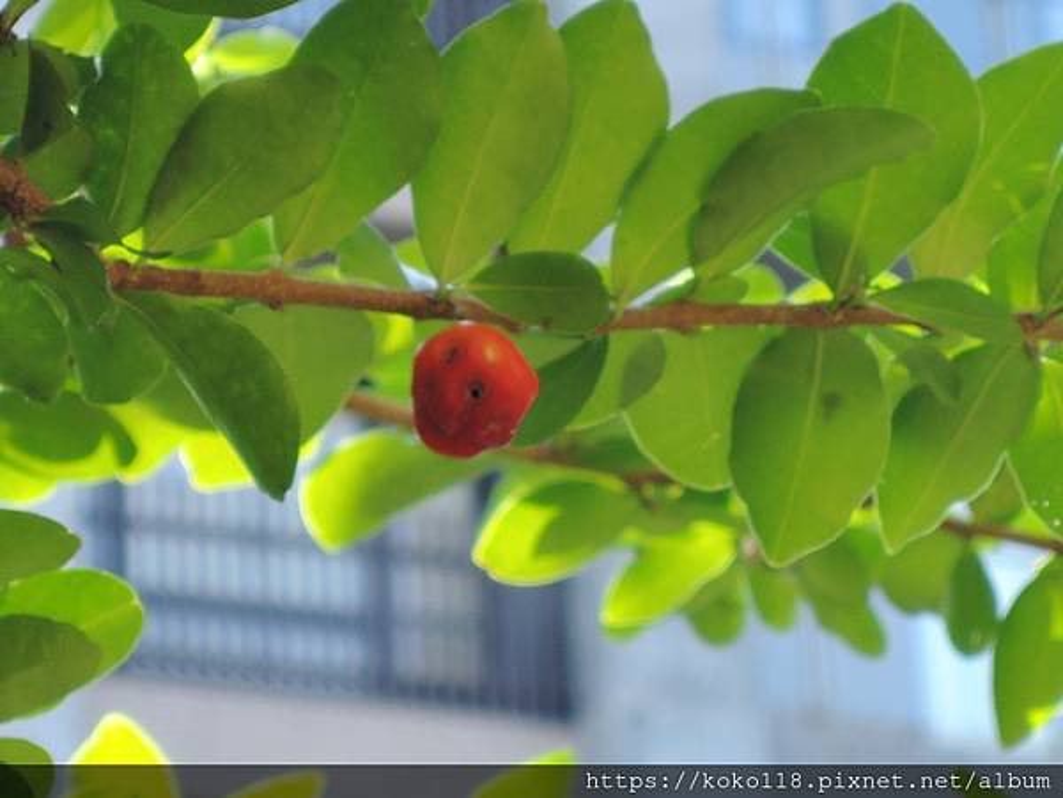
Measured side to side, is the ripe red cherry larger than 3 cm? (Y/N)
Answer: N
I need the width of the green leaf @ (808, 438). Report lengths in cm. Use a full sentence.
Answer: Measured across, the green leaf @ (808, 438) comes to 2.0 cm.
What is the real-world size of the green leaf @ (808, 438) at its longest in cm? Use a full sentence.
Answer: Measured end to end, the green leaf @ (808, 438) is approximately 3.0 cm.
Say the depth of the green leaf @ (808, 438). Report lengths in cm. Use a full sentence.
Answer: The green leaf @ (808, 438) is at a depth of 48.4 cm.
